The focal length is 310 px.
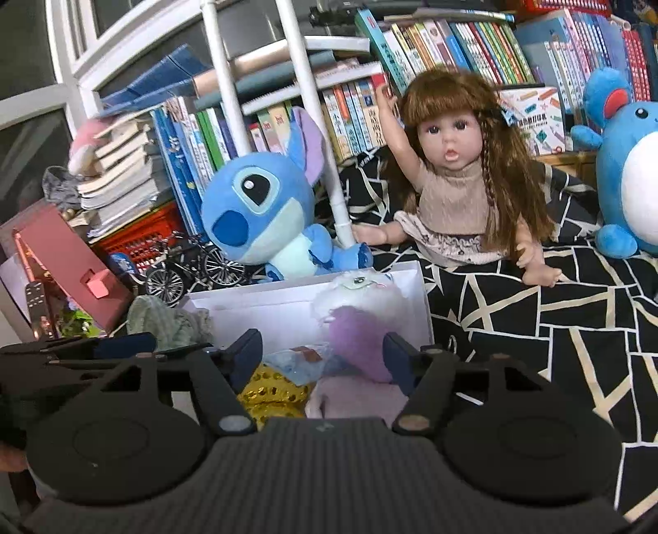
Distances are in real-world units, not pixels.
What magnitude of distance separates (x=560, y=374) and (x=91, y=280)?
2.075 feet

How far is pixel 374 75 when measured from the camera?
33.7 cm

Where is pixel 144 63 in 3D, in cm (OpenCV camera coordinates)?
(-45.0, -49.8, 54.0)

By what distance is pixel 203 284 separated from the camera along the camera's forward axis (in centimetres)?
45.5

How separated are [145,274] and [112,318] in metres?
0.105

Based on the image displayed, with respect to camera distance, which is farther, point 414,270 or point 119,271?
point 119,271

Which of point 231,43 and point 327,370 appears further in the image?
point 231,43

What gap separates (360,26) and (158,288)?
1.661ft

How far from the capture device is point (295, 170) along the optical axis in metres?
0.323

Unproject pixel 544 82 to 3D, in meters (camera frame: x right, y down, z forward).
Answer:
(0.326, -0.269, 0.308)

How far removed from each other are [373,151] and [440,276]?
179 mm

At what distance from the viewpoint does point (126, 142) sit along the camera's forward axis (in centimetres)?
42.0

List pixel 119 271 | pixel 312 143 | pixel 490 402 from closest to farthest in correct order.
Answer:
pixel 490 402
pixel 312 143
pixel 119 271

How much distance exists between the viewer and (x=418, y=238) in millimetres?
354

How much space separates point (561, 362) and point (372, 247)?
0.861ft

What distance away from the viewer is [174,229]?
0.456 m

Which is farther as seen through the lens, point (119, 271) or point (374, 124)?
point (119, 271)

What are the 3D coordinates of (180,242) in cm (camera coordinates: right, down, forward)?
(-23.2, -3.4, 45.3)

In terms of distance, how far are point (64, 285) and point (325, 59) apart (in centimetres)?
53.0

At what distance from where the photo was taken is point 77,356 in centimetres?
15.7

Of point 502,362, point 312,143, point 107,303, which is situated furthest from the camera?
point 107,303

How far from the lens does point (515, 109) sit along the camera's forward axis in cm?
31.7

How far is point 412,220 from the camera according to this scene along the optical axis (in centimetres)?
37.0
